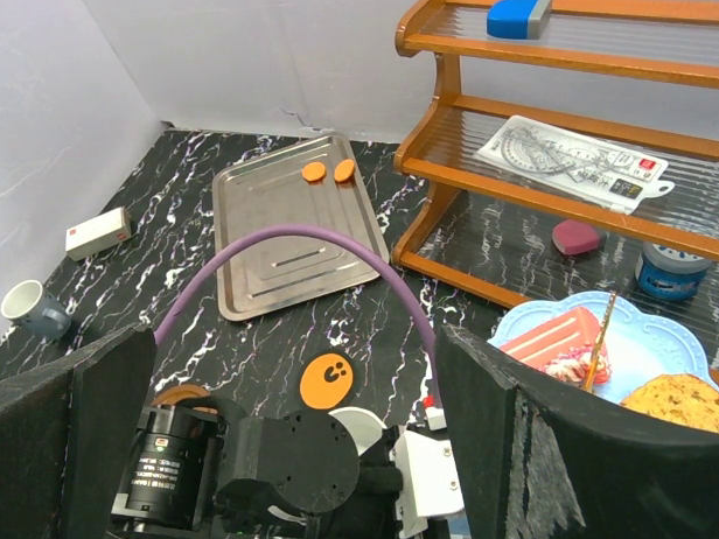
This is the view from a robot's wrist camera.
Distance from the surface at column 570, row 425 to the surface at column 657, row 256? In centimeters, please. Roughly is fine.
It comes to 56 cm.
Let me check the distance from the surface at column 288, row 303 to the surface at column 51, row 446. In centimeters, please. Roughly is fine.
Just about 62 cm.
Depth-wise, how much farther is the surface at column 657, row 256 than the surface at column 51, row 446? In centimeters, please. Roughly is fine.
The gap is 47 cm.
What's the straight distance from the surface at column 448, row 272 over to the surface at column 593, row 243? In centimeters, please. Roughly is fine.
About 18 cm, straight-line.
How far off is the surface at column 570, row 425 from whoever took this picture? In centimeters, please. Roughly is fine.
Maybe 8 cm.
Depth to the surface at column 288, row 303, please. In centimeters, please. Roughly is fine.
Roughly 71 cm.
Estimate how far from the lens the surface at column 593, row 243 is. In centimeters, please. Roughly is fine.
Estimated at 65 cm.
How far does the surface at column 238, row 331 lie from the point of view of this shot? In centimeters, please. Roughly is fine.
The surface at column 238, row 331 sits about 71 cm away.
